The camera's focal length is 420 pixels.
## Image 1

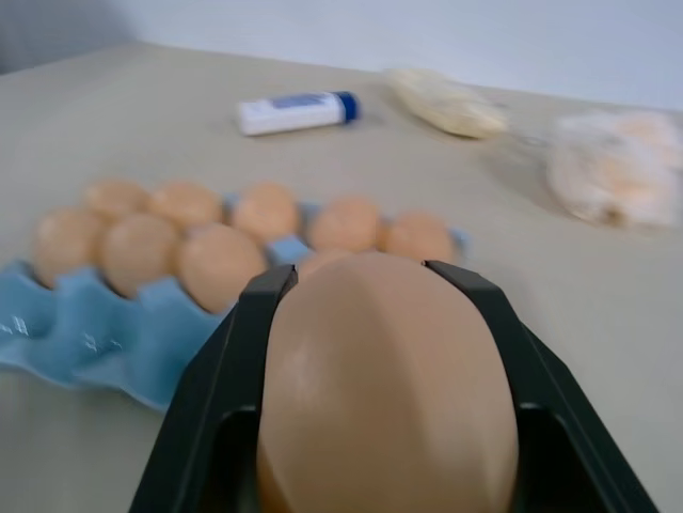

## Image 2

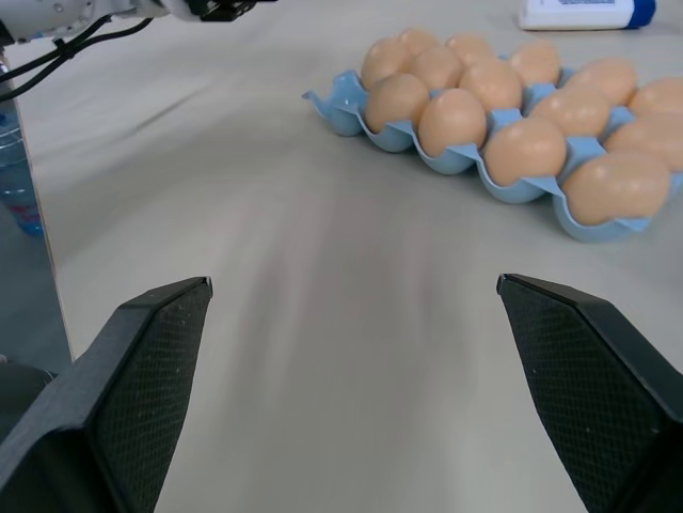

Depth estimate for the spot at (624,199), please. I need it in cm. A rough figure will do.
20 centimeters, roughly.
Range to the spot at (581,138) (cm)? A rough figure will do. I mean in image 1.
33 centimeters or so.
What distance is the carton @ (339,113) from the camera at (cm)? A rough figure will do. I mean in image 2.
It's about 31 centimeters away.
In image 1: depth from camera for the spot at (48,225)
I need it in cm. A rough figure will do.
I'd estimate 23 centimeters.
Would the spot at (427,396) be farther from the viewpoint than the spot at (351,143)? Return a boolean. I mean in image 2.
false
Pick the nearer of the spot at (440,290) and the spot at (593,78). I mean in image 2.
The spot at (440,290) sits closer.
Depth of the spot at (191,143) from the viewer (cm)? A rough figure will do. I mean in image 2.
34 centimeters or so.
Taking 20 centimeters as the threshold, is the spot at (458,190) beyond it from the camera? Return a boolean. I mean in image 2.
true
